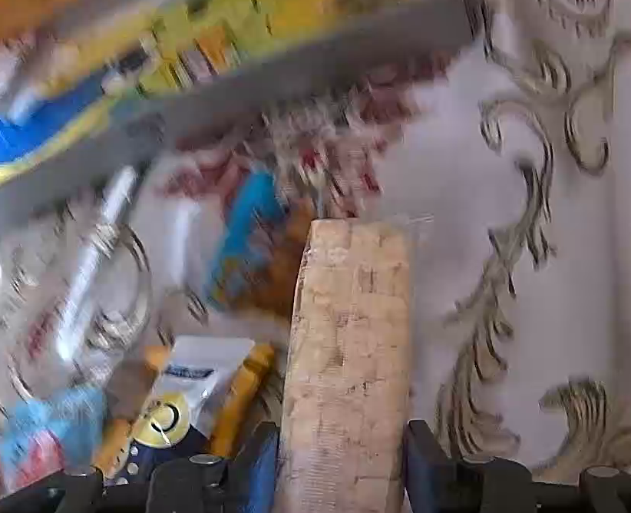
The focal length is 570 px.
- How do the rice bar at (348,382) and the surface at (325,93) compare, which is closer to the camera?
- the rice bar at (348,382)
- Give me the range from the camera to the surface at (196,211).
- about 29.5cm
- Let me know the depth of the surface at (269,287).
- about 26.2cm
- Find the depth of the surface at (276,181).
- about 27.2cm
- How far off is the surface at (34,223) from whoever took this picture?
- about 37.3cm
- How far apart, point to point, are the rice bar at (348,382) and the surface at (269,287)?
- about 13.1cm
- Camera distance of the surface at (184,436)?
- about 18.1cm
